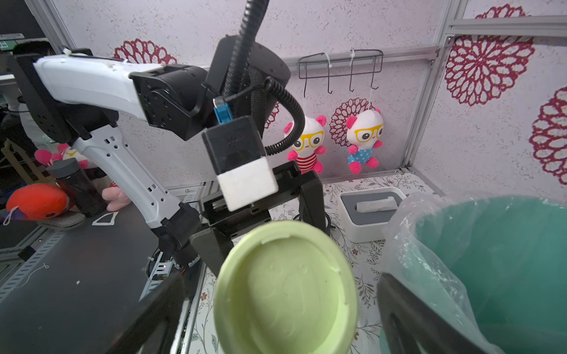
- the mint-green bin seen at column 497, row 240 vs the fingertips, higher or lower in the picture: higher
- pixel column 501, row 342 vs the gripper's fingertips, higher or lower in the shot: lower
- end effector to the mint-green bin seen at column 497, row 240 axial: 6 inches
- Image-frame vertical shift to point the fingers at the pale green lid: down
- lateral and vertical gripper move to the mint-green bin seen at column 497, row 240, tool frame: 11 inches right / 4 inches down
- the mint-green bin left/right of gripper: right
